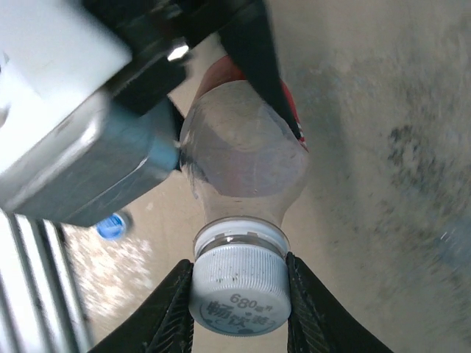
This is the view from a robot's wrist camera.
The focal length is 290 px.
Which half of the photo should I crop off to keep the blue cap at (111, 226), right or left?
Right
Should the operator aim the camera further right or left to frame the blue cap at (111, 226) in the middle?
Left
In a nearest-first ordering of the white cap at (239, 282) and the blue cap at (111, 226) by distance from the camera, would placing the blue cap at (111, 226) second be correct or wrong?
Correct
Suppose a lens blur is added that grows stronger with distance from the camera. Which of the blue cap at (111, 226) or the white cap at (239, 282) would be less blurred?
The white cap
